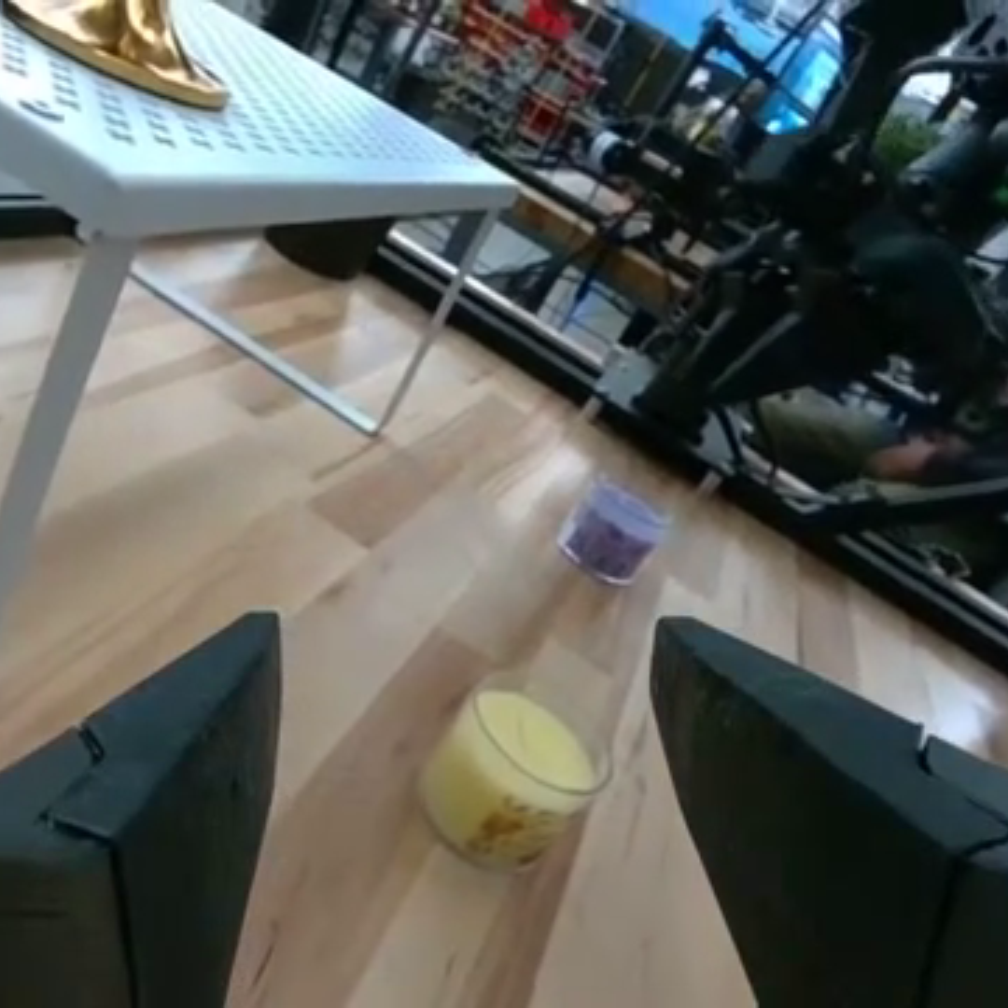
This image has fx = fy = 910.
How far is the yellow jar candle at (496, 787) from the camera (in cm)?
30.3
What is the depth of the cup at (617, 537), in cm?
49.6
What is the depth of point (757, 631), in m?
0.588
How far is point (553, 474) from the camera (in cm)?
61.2
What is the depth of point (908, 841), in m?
0.060
